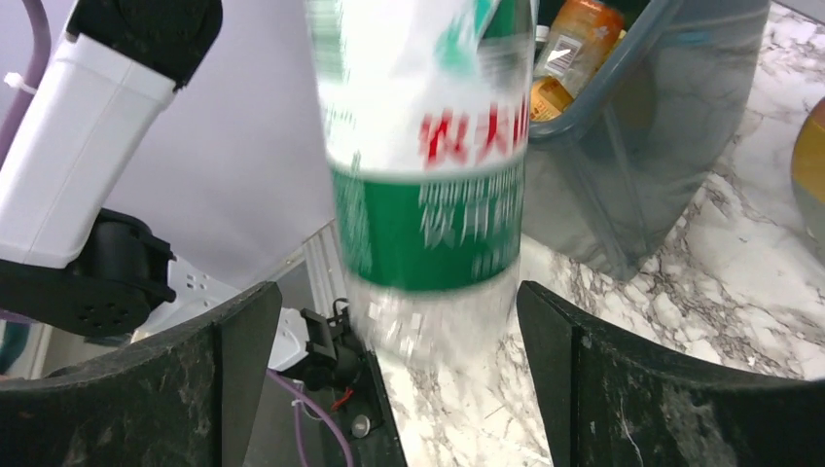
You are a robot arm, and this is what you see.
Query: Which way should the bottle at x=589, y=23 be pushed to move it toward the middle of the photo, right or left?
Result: left
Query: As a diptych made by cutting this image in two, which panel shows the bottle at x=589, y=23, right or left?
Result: right
